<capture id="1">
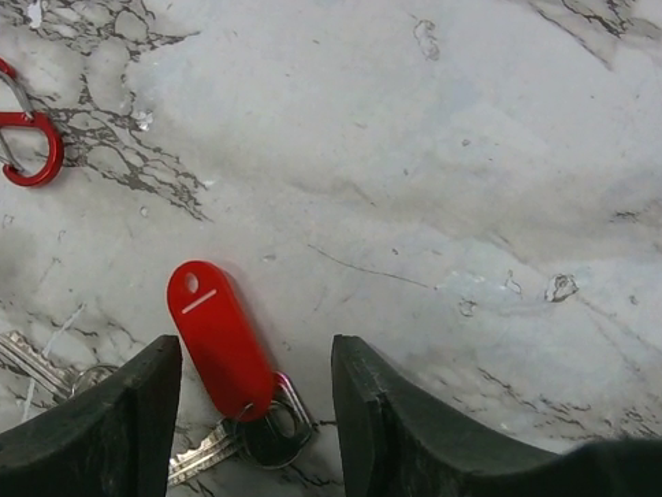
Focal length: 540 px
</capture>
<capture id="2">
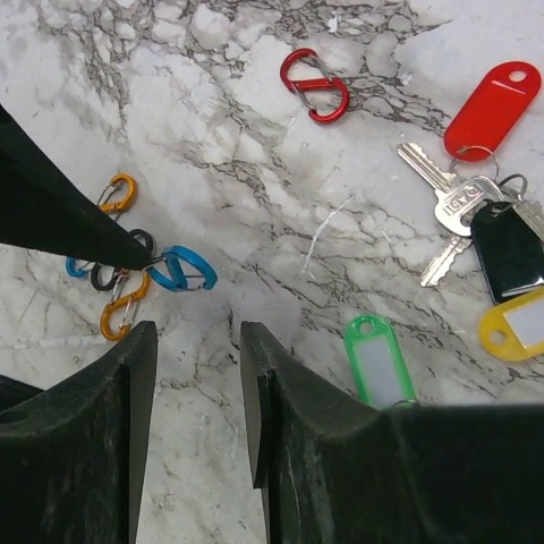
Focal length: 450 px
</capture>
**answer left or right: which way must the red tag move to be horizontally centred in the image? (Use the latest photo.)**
left

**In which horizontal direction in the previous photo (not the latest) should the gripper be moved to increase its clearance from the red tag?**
right

